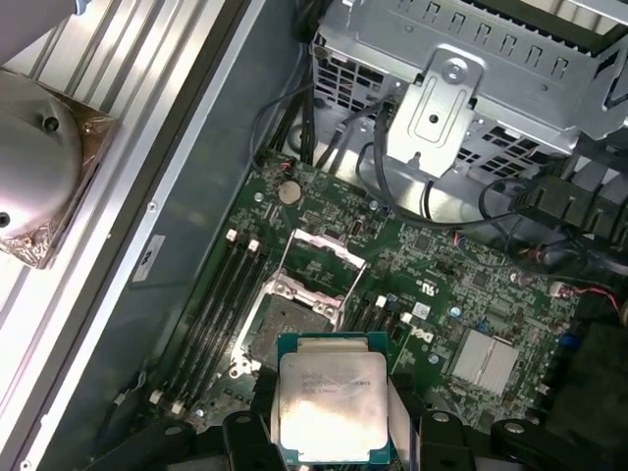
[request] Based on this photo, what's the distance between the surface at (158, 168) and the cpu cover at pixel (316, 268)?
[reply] 6.9 inches
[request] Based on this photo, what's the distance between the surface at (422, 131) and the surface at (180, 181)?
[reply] 6.3 inches
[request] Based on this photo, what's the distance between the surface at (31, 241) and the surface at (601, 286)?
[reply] 19.3 inches
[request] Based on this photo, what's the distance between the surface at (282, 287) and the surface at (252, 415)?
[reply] 8.5 inches
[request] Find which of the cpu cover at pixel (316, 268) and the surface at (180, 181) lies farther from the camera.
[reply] the cpu cover at pixel (316, 268)
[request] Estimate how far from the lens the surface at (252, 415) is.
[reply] 4.4 inches
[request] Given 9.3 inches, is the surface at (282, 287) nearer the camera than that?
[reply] no
